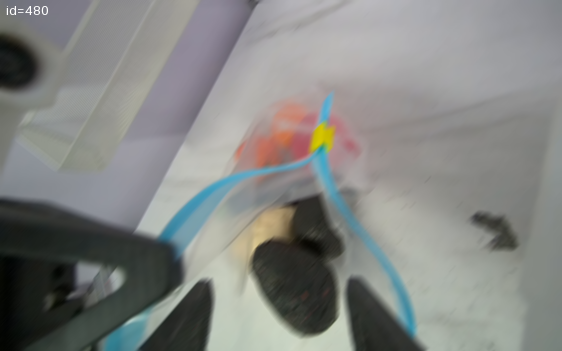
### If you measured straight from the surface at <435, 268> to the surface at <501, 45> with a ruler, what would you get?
~21.8 cm

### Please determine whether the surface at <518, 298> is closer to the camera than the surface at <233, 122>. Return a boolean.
true

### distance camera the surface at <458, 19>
~24.2 cm

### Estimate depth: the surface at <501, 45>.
~21.3 cm

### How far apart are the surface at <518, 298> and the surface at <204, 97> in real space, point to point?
~58.9 cm

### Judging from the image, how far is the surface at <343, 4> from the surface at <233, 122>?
~27.0 cm

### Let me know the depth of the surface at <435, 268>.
~19.3 cm

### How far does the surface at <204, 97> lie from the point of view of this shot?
~53.2 cm

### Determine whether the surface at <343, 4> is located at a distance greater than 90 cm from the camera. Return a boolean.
false

